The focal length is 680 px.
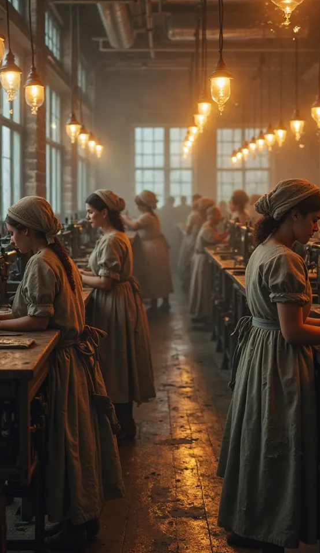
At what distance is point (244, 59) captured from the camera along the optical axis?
46.2 ft

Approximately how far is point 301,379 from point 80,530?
1253 millimetres

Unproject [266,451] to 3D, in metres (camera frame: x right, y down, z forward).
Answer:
(0.41, 0.68, 2.64)

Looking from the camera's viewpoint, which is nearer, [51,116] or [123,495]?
[123,495]

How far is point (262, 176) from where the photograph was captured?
17.1 metres

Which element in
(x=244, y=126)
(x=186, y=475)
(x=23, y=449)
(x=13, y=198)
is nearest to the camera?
(x=23, y=449)

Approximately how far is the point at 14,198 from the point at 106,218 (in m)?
3.53

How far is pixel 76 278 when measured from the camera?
10.0 feet

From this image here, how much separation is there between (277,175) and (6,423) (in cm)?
1522

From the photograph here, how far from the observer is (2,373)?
2311mm

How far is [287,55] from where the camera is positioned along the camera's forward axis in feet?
46.4

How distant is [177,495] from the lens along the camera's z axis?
145 inches

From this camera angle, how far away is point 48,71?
9.04 metres

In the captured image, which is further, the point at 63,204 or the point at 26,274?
the point at 63,204

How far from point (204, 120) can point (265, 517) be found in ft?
17.2

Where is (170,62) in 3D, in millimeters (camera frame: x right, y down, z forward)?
(219, -4633, 14787)

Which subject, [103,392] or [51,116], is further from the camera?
[51,116]

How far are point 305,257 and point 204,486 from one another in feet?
7.90

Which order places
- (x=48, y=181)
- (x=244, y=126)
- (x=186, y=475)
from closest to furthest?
1. (x=186, y=475)
2. (x=48, y=181)
3. (x=244, y=126)

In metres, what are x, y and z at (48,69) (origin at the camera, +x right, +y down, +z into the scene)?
(-1.45, -2.70, 8.92)

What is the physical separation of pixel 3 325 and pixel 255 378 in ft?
3.49

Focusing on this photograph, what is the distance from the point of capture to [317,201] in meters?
2.66

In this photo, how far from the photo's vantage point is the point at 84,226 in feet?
26.7
